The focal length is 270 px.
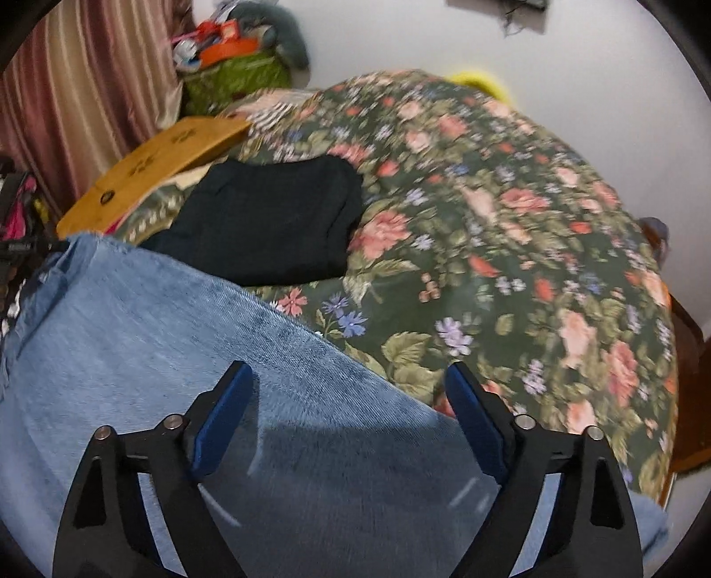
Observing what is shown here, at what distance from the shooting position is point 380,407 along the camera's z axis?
13.4cm

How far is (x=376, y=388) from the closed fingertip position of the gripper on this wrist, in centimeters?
2.1

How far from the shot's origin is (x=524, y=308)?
193 mm

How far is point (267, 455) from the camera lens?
0.118 meters

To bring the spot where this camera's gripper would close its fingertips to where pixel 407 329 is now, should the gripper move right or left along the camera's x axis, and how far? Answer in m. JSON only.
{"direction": "right", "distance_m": 0.036}

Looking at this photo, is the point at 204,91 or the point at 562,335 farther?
the point at 204,91

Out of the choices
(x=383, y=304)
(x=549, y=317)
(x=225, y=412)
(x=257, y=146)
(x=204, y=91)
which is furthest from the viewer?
(x=204, y=91)

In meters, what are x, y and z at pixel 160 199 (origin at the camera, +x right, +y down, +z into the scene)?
(-0.274, -0.138, 0.315)

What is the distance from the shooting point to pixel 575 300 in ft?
0.644

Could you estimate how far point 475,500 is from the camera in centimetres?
10.7

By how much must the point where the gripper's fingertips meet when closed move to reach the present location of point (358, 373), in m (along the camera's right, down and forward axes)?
(0.004, 0.005, 0.009)

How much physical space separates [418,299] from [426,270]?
0.026m

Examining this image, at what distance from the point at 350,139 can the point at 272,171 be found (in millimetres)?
135

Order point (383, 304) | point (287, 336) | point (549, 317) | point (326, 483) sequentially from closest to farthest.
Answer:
point (326, 483)
point (287, 336)
point (383, 304)
point (549, 317)

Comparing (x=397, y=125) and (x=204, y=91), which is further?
(x=204, y=91)

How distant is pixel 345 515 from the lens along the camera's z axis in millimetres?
101

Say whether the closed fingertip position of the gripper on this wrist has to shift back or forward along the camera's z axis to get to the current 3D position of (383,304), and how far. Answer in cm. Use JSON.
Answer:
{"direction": "forward", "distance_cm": 3.9}

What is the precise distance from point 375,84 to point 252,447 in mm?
587

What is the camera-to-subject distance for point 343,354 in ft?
0.470

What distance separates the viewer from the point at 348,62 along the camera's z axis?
1001 millimetres

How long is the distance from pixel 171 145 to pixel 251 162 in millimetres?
387

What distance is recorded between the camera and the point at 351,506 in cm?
10.4

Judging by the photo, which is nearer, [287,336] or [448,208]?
[287,336]

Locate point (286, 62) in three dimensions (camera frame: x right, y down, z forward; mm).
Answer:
(-329, -1239, 1054)

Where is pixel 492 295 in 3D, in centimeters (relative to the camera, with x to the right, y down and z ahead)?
(11.4, 0.1, 19.6)

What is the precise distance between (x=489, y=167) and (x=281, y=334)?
347mm

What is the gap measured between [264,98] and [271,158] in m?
0.589
